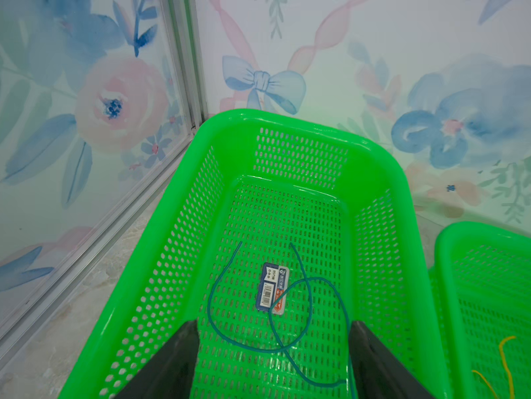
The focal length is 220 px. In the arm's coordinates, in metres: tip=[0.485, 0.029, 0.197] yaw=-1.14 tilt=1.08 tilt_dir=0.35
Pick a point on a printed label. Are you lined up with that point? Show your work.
Printed label: pixel (272, 290)
Where the gripper would land, going straight down: (251, 353)
Error right in the image ≈ 0.023 m
Error up in the image ≈ 0.062 m
Image right, in the arm's axes = (cos(yaw), sin(yaw)) = (cos(-1.14), sin(-1.14)) = (0.418, -0.909)
Image up, in the arm's axes = (-sin(yaw), cos(yaw)) = (0.909, 0.418)
Move = error right · image right + error up · image up = 0.023 · (0.418, -0.909) + 0.062 · (0.909, 0.418) = (0.066, 0.005) m
Goal = tip + move = (0.485, 0.029) + (0.066, 0.005) = (0.551, 0.034) m
Length of the move = √(0.066² + 0.005²) = 0.066 m
Lined up (within 0.02 m)? 0.066 ≥ 0.02, so no
